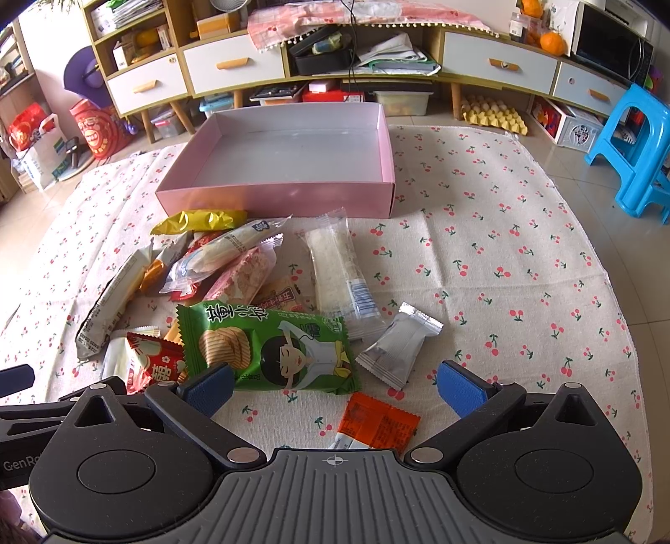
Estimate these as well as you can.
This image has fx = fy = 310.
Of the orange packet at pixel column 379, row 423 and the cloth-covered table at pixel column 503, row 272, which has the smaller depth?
orange packet
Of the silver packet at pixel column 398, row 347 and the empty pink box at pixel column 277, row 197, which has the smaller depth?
silver packet
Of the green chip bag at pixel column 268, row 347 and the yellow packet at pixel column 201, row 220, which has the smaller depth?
green chip bag
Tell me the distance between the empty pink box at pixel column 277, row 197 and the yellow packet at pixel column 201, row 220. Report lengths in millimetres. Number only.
76
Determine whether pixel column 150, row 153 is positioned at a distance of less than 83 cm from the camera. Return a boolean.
true
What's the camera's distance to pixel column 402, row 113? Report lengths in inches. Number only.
40.9
